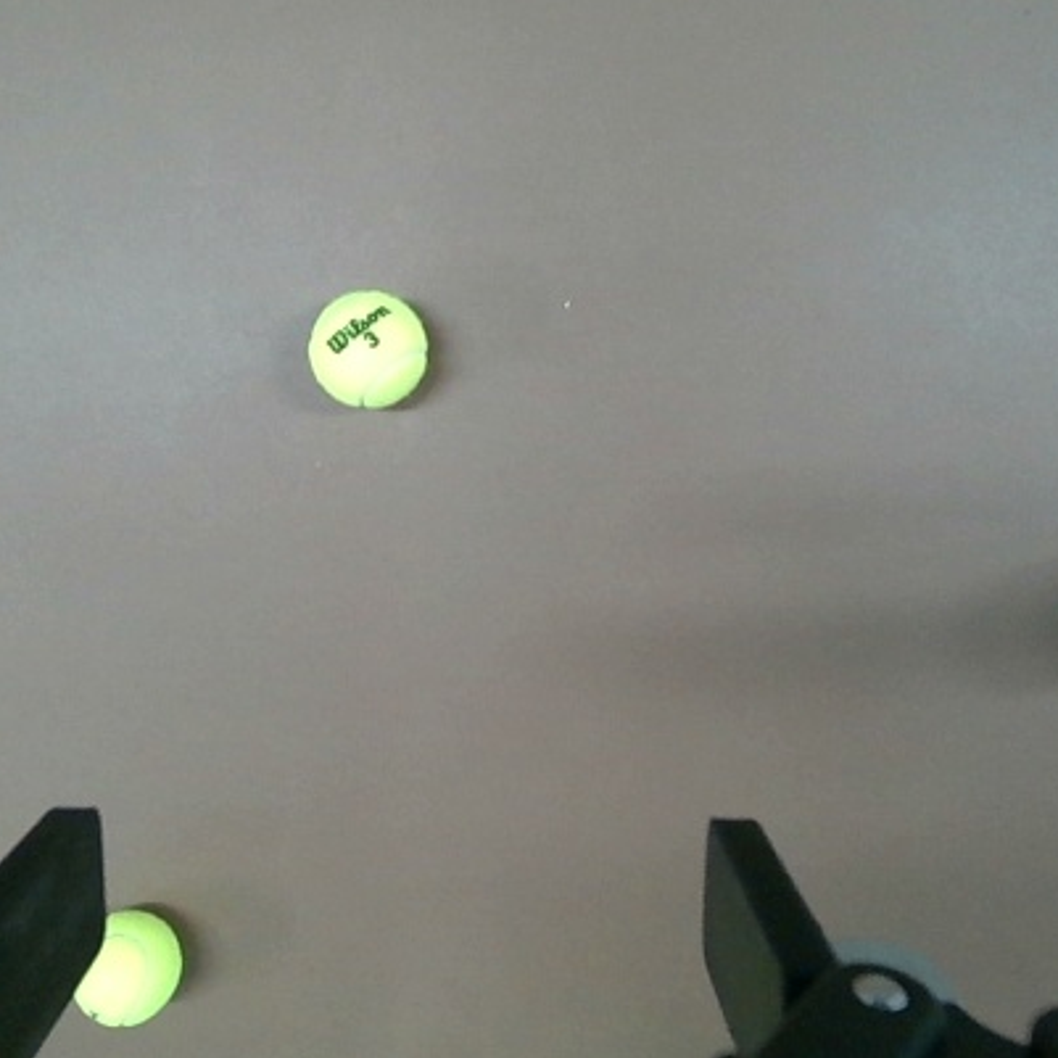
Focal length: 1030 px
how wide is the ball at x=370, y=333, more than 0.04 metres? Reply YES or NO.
YES.
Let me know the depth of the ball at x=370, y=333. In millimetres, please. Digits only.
574
